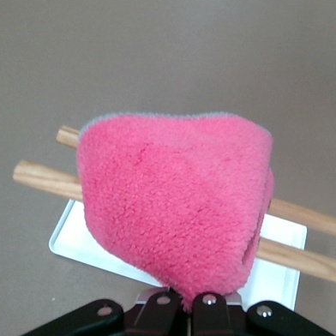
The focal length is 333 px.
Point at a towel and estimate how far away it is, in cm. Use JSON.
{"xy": [174, 205], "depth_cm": 14.6}
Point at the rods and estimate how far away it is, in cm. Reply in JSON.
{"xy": [315, 260], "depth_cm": 21.6}
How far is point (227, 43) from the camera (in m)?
0.440
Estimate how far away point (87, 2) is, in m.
0.426
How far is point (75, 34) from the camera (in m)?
0.403
